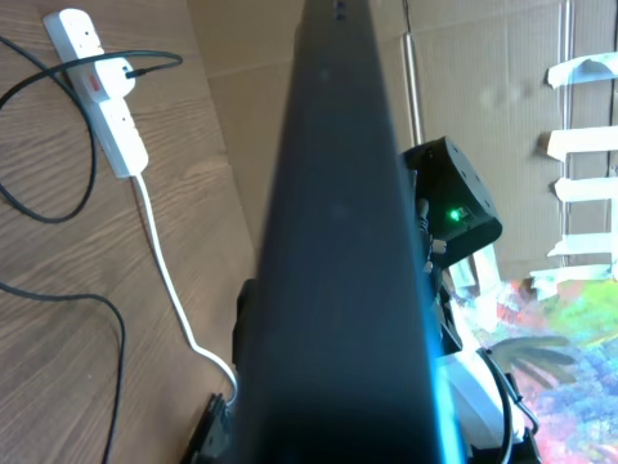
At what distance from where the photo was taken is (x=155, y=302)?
0.615 m

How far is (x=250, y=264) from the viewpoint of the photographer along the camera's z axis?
1.022m

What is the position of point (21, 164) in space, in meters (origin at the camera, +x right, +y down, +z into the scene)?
(-0.290, -0.068, 0.421)

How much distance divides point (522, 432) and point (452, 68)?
2.288ft

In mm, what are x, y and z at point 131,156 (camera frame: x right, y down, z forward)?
(-241, -103, 571)

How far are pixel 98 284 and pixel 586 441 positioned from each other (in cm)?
134.4

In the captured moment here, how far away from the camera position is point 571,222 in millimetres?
939

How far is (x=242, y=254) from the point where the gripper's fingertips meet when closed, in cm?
90.3

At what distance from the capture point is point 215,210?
0.867 metres

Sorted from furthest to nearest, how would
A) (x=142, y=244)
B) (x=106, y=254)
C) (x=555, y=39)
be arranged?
(x=555, y=39)
(x=142, y=244)
(x=106, y=254)

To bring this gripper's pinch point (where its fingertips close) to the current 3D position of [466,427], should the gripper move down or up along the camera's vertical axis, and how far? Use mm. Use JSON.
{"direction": "down", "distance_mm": 155}

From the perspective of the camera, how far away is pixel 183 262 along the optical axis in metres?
0.712

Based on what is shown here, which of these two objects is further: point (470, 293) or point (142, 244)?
point (470, 293)

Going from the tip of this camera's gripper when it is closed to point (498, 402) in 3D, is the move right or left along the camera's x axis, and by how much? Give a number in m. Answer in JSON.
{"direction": "right", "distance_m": 0.178}

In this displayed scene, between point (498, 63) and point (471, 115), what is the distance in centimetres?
10.9

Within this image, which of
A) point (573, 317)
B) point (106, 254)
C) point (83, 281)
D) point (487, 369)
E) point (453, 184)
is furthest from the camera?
point (573, 317)

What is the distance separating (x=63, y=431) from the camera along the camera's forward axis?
42.4cm

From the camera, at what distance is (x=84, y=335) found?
18.47 inches

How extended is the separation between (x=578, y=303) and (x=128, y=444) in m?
1.020

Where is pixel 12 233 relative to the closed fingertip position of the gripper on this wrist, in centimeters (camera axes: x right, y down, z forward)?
(-28.4, -3.2, 30.4)

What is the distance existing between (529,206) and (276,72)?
25.09 inches

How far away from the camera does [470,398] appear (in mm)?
377

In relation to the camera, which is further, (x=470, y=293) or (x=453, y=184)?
(x=470, y=293)

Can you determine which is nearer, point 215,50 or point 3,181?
point 3,181

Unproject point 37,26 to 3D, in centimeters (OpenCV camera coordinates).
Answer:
(-30.5, -23.1, 46.9)

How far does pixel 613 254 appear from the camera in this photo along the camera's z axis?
3.133 feet

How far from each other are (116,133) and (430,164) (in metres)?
0.455
